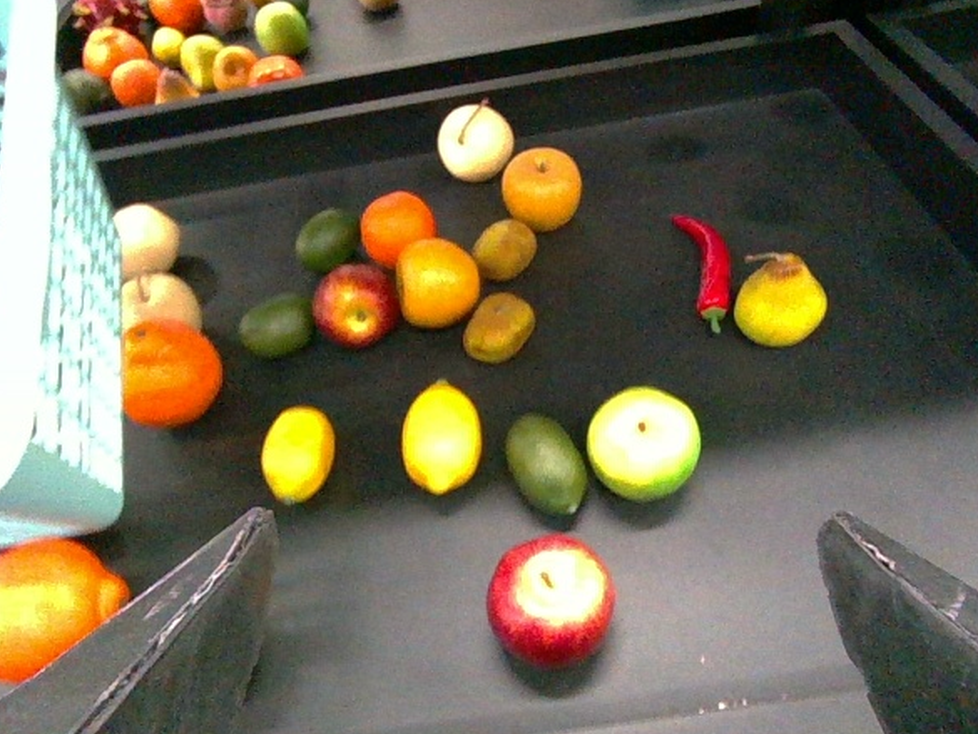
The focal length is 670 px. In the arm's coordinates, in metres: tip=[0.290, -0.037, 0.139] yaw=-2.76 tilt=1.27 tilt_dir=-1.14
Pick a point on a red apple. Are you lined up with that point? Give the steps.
Red apple: pixel (552, 599)
Going straight down, the gripper lands: below the picture
Offset right in the picture ~ -0.013 m
Offset up in the picture ~ 0.131 m
Picture right, in the arm's axes = (cos(yaw), sin(yaw)) = (cos(-2.76), sin(-2.76)) = (-0.928, -0.372)
Picture up, in the arm's axes = (-sin(yaw), cos(yaw)) = (0.372, -0.928)
Move = offset right * picture right + offset up * picture up = -0.013 * (-0.928, -0.372) + 0.131 * (0.372, -0.928) = (0.061, -0.117) m
New position = tip + move = (0.290, -0.037) + (0.061, -0.117) = (0.351, -0.154) m
Length of the move = sqrt(0.061**2 + (-0.117)**2) = 0.132 m
Lined up (within 0.02 m)? 0.132 >= 0.02, so no
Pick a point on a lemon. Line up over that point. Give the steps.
Lemon: pixel (440, 437)
Going straight down, the gripper lands: below the picture
Offset right in the picture ~ -0.094 m
Offset up in the picture ~ 0.271 m
Picture right, in the arm's axes = (cos(yaw), sin(yaw)) = (cos(-2.76), sin(-2.76)) = (-0.928, -0.372)
Picture up, in the arm's axes = (-sin(yaw), cos(yaw)) = (0.372, -0.928)
Move = offset right * picture right + offset up * picture up = -0.094 * (-0.928, -0.372) + 0.271 * (0.372, -0.928) = (0.188, -0.217) m
New position = tip + move = (0.290, -0.037) + (0.188, -0.217) = (0.478, -0.254) m
Length of the move = sqrt(0.188**2 + (-0.217)**2) = 0.287 m
Lined up before moving (within 0.02 m)? 0.287 >= 0.02, so no
